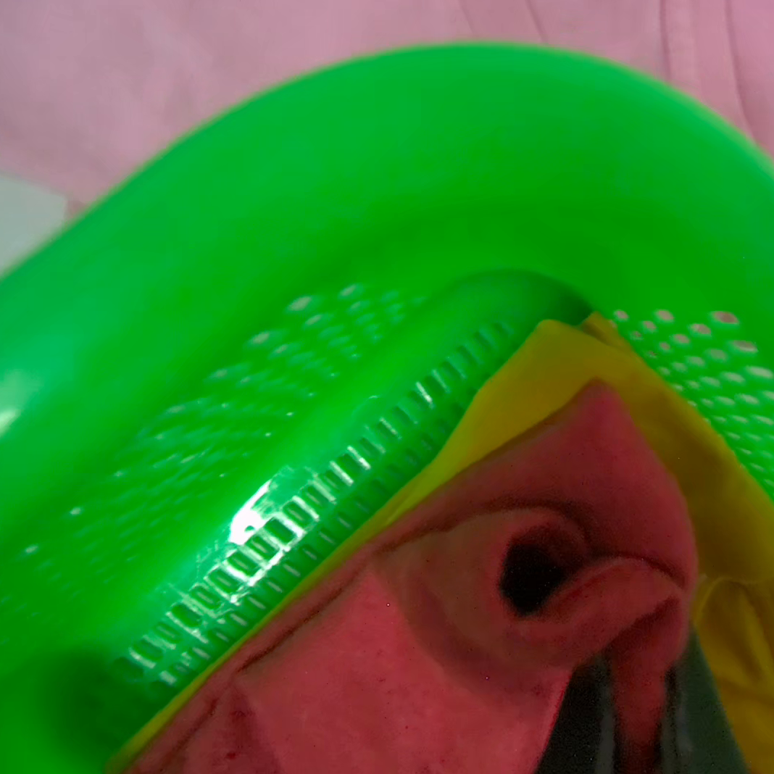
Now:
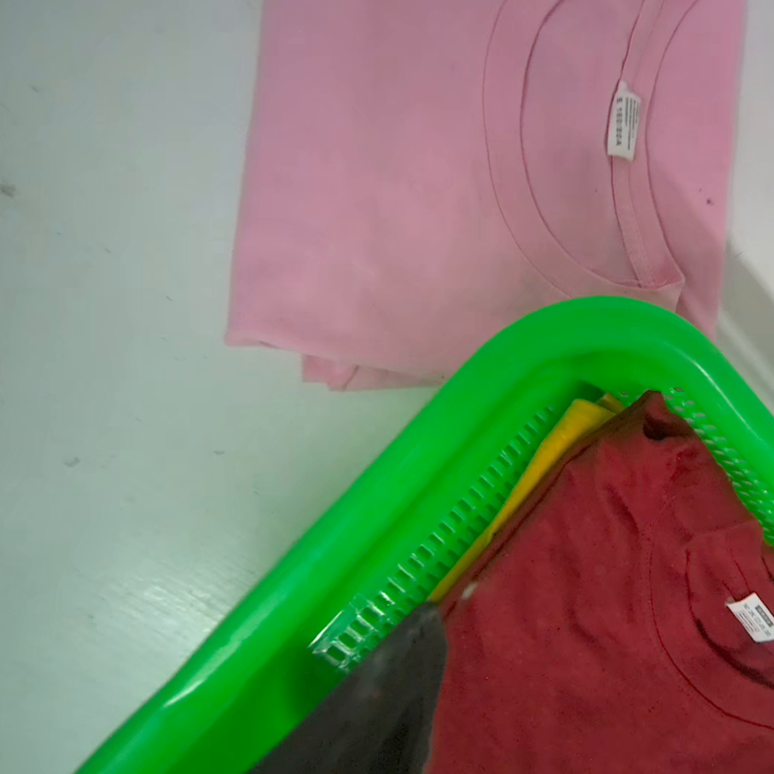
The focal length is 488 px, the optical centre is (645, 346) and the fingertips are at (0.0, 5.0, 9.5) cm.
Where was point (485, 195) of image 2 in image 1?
out of view
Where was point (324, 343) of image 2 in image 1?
[90, 176]
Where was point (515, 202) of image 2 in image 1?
out of view
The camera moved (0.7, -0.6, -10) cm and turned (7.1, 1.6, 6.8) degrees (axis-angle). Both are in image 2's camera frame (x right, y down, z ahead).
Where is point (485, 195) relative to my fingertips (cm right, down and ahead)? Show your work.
Same point in image 1: out of view, so can't triangulate
Depth ~ 23.2 cm
Right of the camera ~ -7.6 cm
Down from the camera ~ -6.7 cm
From the fingertips = (right, down, depth) - fingertips = (-7.6, -6.7, 23.2) - (0.0, 5.0, 9.5) = (-7.6, -11.7, 13.7) cm
Between the fingers? no
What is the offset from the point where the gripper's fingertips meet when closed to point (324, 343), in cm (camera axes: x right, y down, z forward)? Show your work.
Same point in image 1: (90, 176)
Lens distortion: small
With the camera's turn undone = (90, 176) rotated by (-7.1, -1.6, -6.8) degrees = (60, 304)
Shift in x = 60 - 324 = -264 px
Pixels from centre = 60 - 645 = -585 px
Depth = (focal length * move right - pixels from centre * move ahead) / shift = (488 * 0.7 - (-585) * (-10)) / (-264) = (341.6 - 5850) / (-264) = -5508.4 / (-264) = 20.9 cm
Right of the camera = (x - centre x) * depth / focal length = (324 - 645) * 20.9 / 488 = -13.7 cm
Down from the camera = (y - centre y) * depth / focal length = (343 - 346) * 20.9 / 488 = -0.1 cm
From the fingertips = (right, down, depth) - fingertips = (-13.7, -0.1, 20.9) - (0.0, 5.0, 9.5) = (-13.7, -5.1, 11.4) cm
Between the fingers? no
